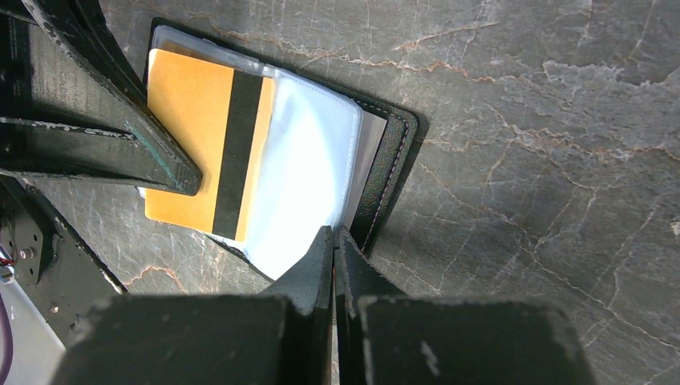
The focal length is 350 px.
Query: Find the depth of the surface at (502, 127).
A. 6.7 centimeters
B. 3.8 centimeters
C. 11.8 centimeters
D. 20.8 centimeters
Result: C. 11.8 centimeters
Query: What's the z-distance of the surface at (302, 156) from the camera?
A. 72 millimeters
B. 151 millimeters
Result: B. 151 millimeters
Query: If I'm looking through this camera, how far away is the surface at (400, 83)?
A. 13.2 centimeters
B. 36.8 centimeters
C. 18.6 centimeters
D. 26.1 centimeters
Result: A. 13.2 centimeters
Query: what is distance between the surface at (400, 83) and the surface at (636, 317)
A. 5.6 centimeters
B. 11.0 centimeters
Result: B. 11.0 centimeters
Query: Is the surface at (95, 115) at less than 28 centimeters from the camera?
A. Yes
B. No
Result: A. Yes
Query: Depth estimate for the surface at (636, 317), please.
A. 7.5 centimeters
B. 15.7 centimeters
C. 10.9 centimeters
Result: C. 10.9 centimeters
